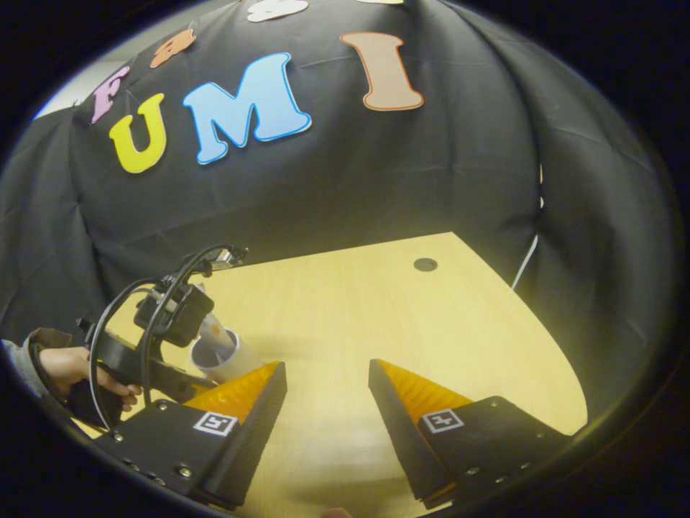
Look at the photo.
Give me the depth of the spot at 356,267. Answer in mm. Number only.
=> 543
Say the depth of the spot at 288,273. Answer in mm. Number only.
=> 574
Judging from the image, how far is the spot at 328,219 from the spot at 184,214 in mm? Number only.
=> 464
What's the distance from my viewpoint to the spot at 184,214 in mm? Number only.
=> 587
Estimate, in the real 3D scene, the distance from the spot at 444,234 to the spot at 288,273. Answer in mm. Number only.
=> 446
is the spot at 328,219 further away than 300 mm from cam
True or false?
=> True.
